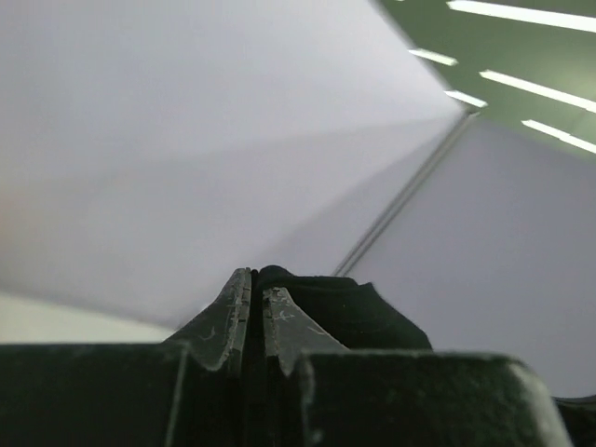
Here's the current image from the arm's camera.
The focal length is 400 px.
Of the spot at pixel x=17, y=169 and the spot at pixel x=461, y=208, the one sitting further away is the spot at pixel x=461, y=208.
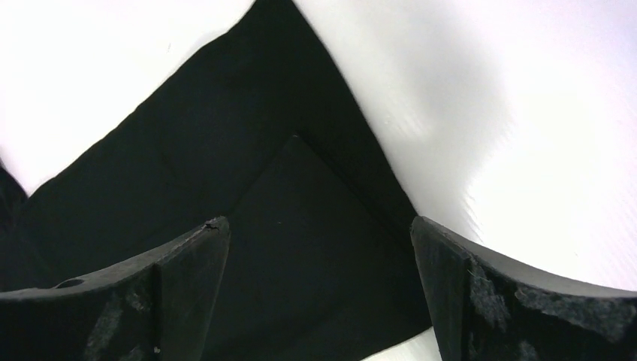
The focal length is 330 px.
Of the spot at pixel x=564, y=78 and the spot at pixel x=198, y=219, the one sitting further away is the spot at pixel x=198, y=219.
